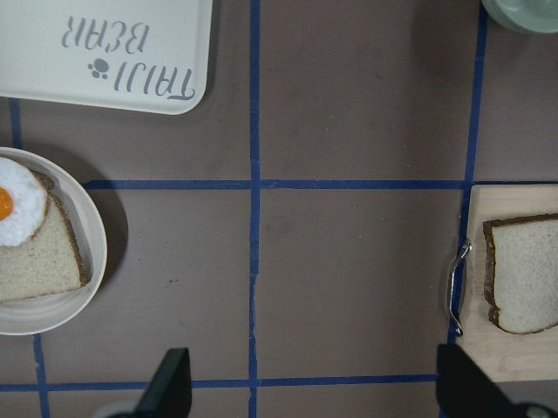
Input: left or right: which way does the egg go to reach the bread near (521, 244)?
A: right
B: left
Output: A: right
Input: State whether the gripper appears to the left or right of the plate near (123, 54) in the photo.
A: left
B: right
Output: B: right
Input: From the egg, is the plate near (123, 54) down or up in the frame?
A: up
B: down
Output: A: up
